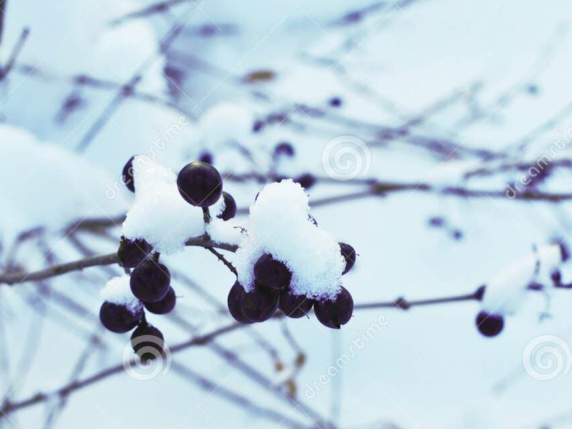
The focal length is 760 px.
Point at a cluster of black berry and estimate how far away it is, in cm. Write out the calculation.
Pixel: (239, 297)
Endpoints: (118, 261), (348, 293)
Span in pixels = sqrt((348 - 118)^2 + (293 - 261)^2) = 232 px
Actual span: about 4.0 cm
Distance from the camera = focal length * actual span / span in pixels = 760 * 4.0 / 232 = 13.1 cm
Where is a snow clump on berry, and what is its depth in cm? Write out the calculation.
Pixel: (291, 242)
Endpoints: (255, 198), (334, 297)
Span in pixels = sqrt((334 - 255)^2 + (297 - 198)^2) = 127 px
Actual span: about 2.1 cm
Distance from the camera = focal length * actual span / span in pixels = 760 * 2.1 / 127 = 12.6 cm
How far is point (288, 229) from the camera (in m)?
0.123
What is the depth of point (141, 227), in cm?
12.8
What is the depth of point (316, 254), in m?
0.125
